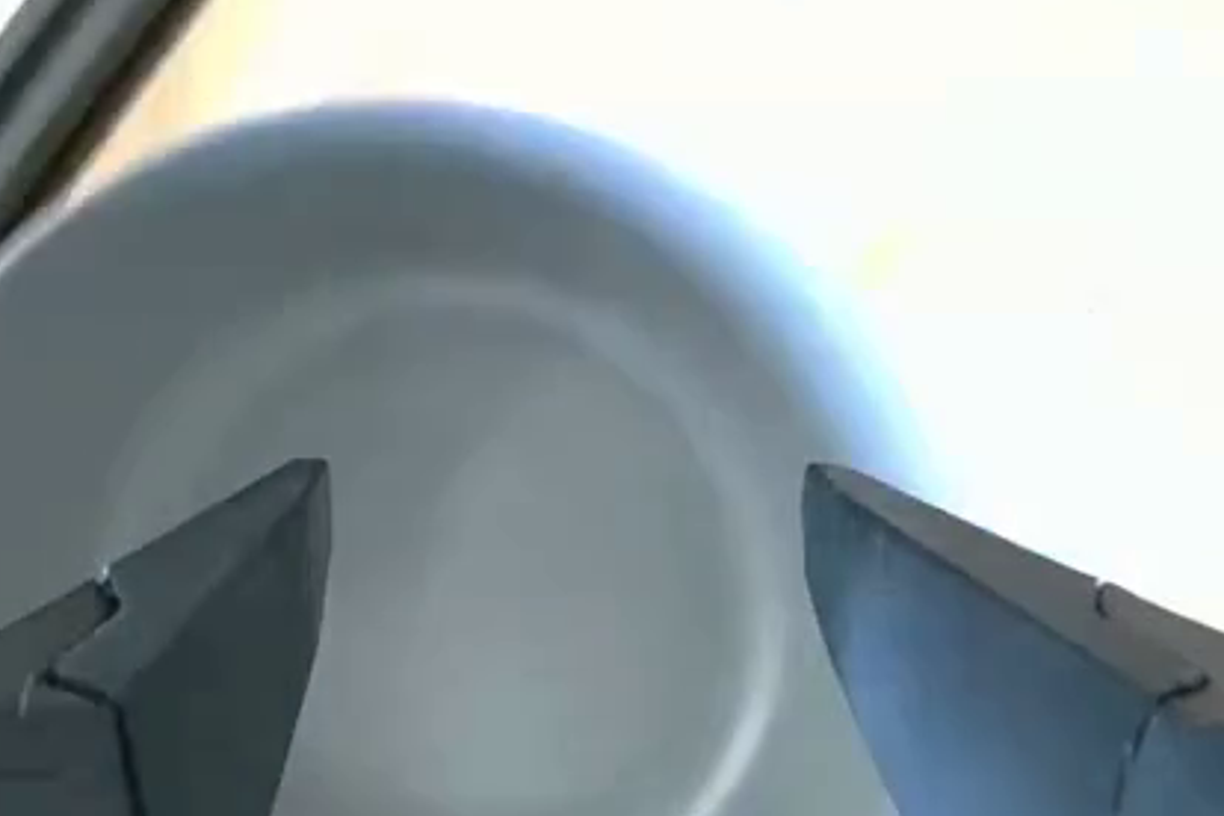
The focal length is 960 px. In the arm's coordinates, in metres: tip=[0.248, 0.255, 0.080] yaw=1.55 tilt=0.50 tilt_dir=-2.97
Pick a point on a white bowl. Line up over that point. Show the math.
White bowl: at (409, 291)
Where the gripper would land: (576, 490)
Offset right in the image ≈ -0.032 m
Offset up in the image ≈ 0.037 m
Image right, in the arm's axes = (cos(yaw), sin(yaw)) = (cos(1.55), sin(1.55)) = (0.021, 1.000)
Image up, in the arm's axes = (-sin(yaw), cos(yaw)) = (-1.000, 0.021)
Move = offset right · image right + offset up · image up = -0.032 · (0.021, 1.000) + 0.037 · (-1.000, 0.021) = (-0.038, -0.031) m
Goal = tip + move = (0.248, 0.255) + (-0.038, -0.031) = (0.210, 0.224) m
Length of the move = √((-0.038)² + (-0.031)²) = 0.049 m
Lined up before moving (within 0.02 m)? 0.049 ≥ 0.02, so no
